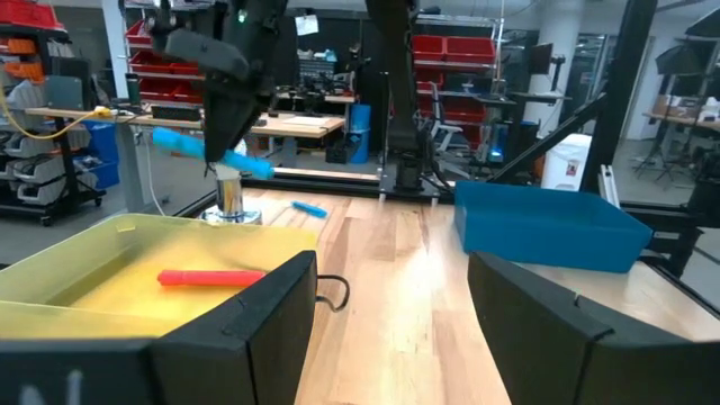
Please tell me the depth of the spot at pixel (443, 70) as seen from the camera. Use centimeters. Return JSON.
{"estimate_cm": 429.8}
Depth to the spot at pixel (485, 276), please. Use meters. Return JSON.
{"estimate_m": 0.095}
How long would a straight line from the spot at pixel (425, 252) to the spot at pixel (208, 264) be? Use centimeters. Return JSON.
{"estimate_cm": 30.4}
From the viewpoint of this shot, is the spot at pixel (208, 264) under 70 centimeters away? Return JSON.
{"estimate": true}
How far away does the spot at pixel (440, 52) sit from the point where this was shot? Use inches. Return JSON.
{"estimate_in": 169.3}
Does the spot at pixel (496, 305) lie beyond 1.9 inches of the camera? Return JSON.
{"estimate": true}
